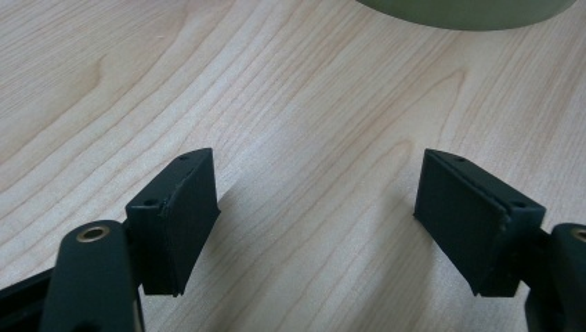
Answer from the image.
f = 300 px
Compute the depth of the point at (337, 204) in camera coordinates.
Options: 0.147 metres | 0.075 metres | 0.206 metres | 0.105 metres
0.105 metres
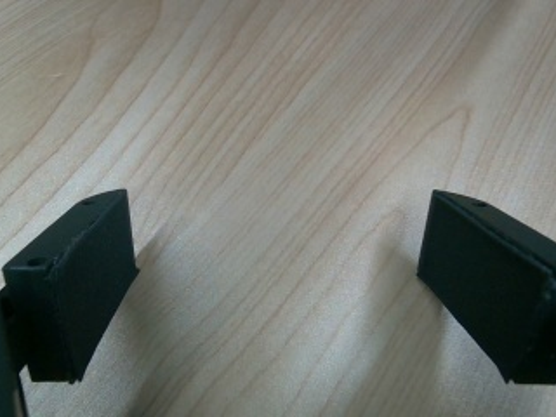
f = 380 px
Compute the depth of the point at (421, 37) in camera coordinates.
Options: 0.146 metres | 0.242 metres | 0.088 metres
0.146 metres
